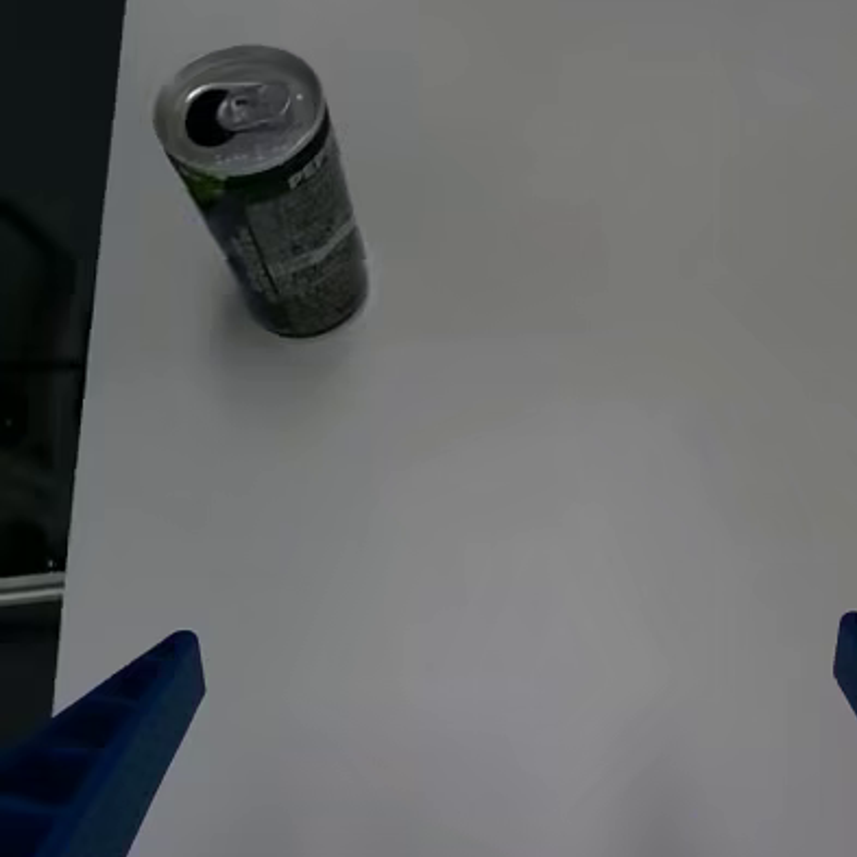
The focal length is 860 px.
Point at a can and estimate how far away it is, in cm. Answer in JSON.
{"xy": [260, 149], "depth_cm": 25.5}
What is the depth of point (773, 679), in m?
0.288
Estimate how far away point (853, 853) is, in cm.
26.7
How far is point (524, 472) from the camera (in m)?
0.315
